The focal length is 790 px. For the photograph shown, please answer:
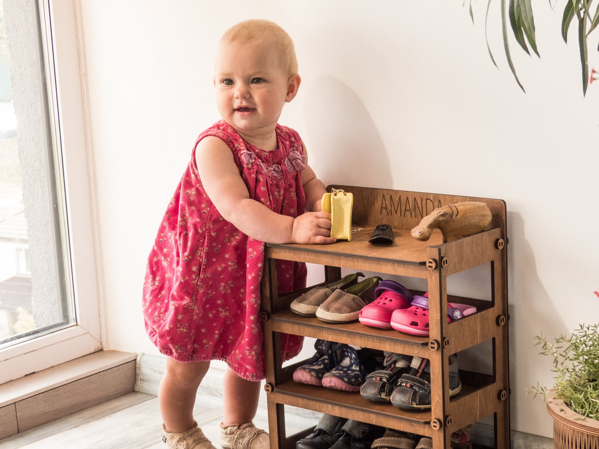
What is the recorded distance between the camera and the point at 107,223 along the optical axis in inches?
91.6

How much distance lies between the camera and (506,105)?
5.20 ft

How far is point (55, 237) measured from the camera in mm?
2278

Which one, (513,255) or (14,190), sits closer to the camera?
(513,255)

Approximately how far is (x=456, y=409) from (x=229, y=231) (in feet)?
1.98

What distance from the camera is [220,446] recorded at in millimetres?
1909

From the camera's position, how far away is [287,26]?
1.86 metres

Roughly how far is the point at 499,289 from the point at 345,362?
0.36 metres

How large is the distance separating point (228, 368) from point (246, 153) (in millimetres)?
533

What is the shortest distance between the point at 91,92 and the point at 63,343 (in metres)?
0.72

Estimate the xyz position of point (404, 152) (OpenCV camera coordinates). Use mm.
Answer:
(230, -157, 1739)

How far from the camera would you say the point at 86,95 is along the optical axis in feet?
7.49

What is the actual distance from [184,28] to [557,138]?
1.00 m

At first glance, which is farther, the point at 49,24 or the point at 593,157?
the point at 49,24

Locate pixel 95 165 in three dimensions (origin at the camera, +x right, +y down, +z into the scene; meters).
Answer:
(-0.59, -0.17, 2.31)

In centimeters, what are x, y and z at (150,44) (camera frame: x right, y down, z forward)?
(-40, -48, 213)

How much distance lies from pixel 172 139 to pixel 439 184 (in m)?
0.79

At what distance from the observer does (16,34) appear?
217cm

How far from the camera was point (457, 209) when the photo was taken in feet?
4.93

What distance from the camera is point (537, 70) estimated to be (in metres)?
1.54

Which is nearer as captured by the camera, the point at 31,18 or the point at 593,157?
the point at 593,157
